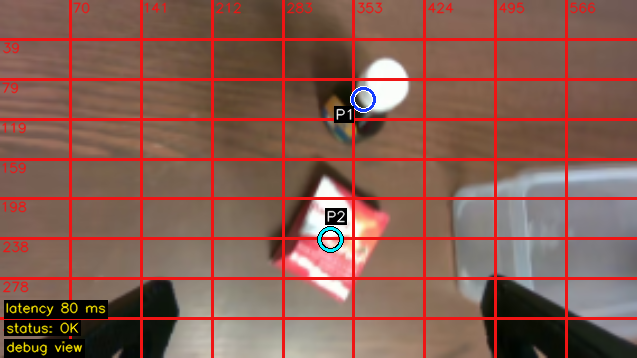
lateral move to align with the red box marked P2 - 0.3 inches right
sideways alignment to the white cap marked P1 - 1.1 inches right
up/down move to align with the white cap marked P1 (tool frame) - 1.0 inches up
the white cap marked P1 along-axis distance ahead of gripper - 5.8 inches
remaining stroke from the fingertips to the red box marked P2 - 5.9 inches
